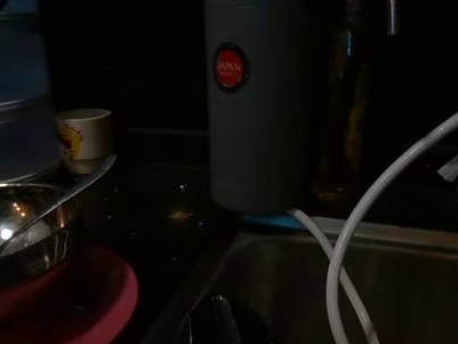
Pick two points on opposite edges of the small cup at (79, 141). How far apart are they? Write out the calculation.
True span: about 7.3 cm
Edges: (59, 142), (110, 140)
Span in the image = sqrt((110 - 59)^2 + (142 - 140)^2) = 51 px
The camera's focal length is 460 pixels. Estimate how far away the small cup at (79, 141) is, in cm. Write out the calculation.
Depth = focal length * true span / span in the image = 460 * 7.3 / 51 = 65.8 cm
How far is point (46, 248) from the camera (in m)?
0.308
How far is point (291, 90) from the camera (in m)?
0.460
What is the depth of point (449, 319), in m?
0.509
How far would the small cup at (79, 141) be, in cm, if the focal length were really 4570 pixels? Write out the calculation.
Depth = focal length * true span / span in the image = 4570 * 7.3 / 51 = 654.1 cm
